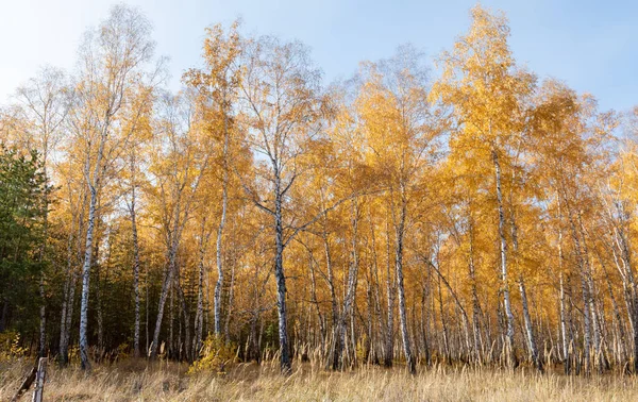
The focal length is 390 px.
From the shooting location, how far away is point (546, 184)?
14031 mm

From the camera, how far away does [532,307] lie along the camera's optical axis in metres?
25.8

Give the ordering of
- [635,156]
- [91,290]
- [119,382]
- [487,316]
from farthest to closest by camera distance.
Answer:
[487,316] → [91,290] → [635,156] → [119,382]

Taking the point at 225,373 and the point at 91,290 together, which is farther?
the point at 91,290

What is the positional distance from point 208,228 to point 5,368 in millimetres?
8643

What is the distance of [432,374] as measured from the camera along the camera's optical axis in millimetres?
7719

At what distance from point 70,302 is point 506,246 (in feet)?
50.7

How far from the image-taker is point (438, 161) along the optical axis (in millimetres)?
13289

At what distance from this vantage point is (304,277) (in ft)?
67.2

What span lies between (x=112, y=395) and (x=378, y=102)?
38.3 ft

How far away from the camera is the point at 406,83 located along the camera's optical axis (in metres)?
14.0

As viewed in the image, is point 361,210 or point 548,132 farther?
point 361,210

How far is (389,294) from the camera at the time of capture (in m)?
14.5

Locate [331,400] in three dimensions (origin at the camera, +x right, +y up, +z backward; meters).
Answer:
(0.20, -3.22, -6.27)

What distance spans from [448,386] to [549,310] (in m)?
28.9

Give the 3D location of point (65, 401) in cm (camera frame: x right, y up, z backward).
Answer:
(-430, -340, -658)

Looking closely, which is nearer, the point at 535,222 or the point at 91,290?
the point at 535,222

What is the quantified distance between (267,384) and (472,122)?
9.45 metres

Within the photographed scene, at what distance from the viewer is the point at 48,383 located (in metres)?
7.83

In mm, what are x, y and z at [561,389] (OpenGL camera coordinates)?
(4498, -3494, -7180)

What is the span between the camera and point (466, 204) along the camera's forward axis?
49.6 feet

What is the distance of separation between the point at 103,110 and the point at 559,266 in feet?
57.4

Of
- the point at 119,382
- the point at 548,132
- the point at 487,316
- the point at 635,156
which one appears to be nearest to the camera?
the point at 119,382
